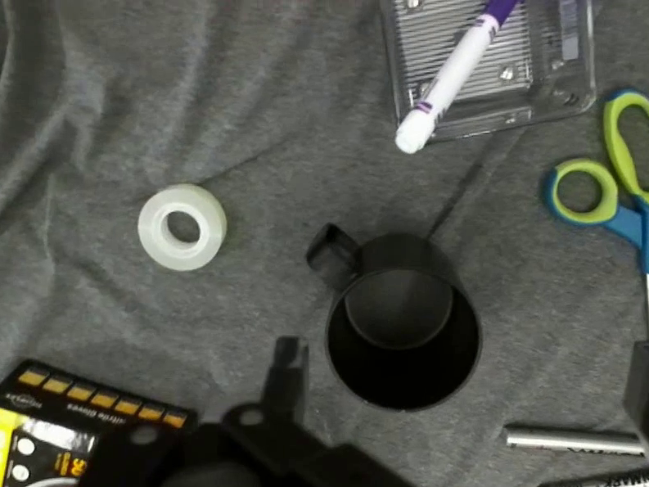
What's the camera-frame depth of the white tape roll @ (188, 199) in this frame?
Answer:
Looks like 0.384 meters.
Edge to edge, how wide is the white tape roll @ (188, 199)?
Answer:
Probably around 0.058 meters.
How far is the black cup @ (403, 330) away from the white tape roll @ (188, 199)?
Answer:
Approximately 0.165 meters.
